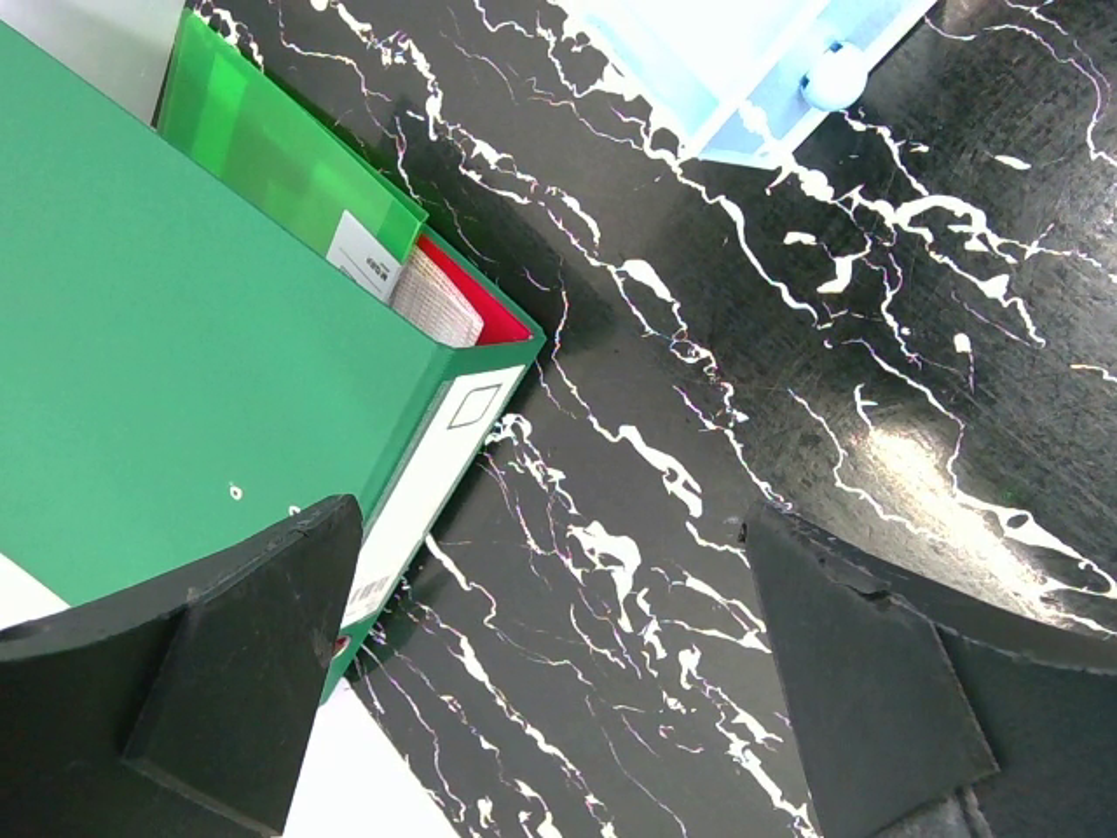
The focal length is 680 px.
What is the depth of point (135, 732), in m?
0.07
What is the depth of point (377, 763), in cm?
46.0
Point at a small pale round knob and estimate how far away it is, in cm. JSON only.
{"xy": [835, 82], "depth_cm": 20.0}
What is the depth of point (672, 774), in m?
0.34
